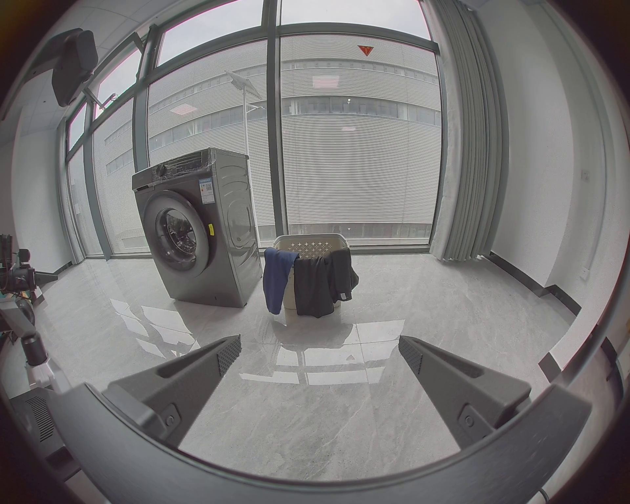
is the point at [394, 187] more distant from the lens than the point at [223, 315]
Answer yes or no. yes
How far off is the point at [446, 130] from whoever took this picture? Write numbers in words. one hundred seven centimetres
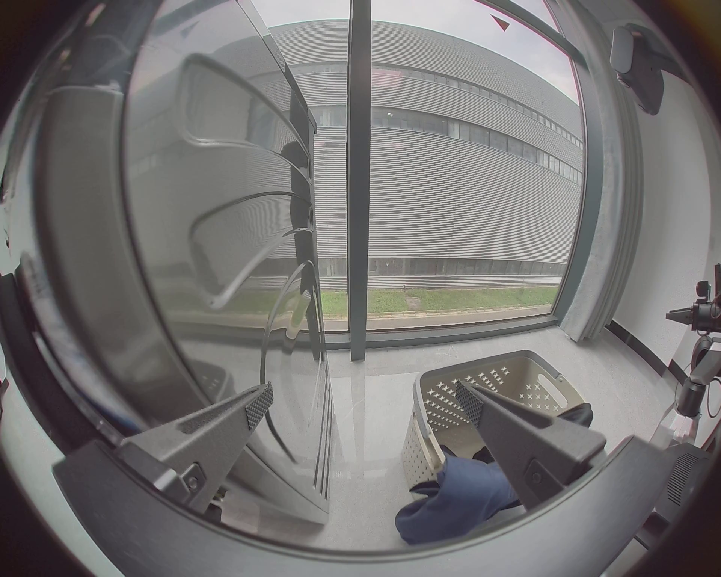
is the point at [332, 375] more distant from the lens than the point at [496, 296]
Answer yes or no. no
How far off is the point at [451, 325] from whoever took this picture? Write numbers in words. one hundred three centimetres
